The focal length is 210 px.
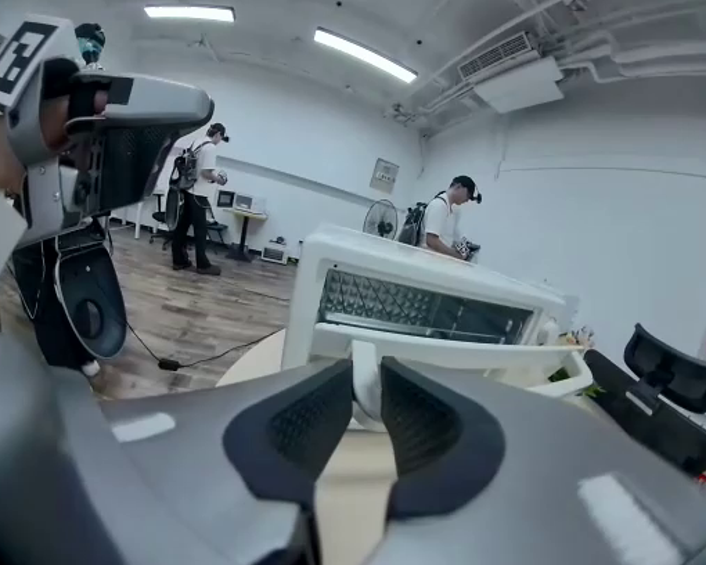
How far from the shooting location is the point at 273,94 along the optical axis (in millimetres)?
2462

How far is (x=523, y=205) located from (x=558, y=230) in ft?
1.61

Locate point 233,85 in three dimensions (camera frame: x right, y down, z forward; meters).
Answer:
(-1.980, -3.014, 2.227)

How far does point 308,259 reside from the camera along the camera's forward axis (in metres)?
0.19

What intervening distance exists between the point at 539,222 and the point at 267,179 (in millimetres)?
3704

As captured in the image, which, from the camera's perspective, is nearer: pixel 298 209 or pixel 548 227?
pixel 548 227

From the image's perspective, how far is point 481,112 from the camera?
2.13m

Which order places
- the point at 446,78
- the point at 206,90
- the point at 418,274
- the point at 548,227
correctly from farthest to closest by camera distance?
the point at 206,90 > the point at 446,78 > the point at 548,227 > the point at 418,274

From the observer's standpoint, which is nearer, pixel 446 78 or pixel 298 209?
pixel 446 78

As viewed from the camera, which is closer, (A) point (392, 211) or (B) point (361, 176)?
(A) point (392, 211)

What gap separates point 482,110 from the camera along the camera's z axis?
2083 millimetres

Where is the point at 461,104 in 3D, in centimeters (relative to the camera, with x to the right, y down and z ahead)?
(163.5, -267.1, 226.2)

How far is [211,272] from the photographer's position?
2.23 meters

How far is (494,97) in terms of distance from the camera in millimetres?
1467

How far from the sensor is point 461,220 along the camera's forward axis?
8.433ft

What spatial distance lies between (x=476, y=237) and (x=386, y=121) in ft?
8.64

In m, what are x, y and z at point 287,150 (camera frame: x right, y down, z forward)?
(-1.091, -2.083, 2.903)

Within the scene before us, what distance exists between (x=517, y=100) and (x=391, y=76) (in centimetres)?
180.9

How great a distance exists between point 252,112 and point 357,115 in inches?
68.73

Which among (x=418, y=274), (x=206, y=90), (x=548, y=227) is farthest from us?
(x=206, y=90)

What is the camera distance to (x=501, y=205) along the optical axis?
78.02 inches

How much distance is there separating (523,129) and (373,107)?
2.50m

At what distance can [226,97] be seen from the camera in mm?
2293
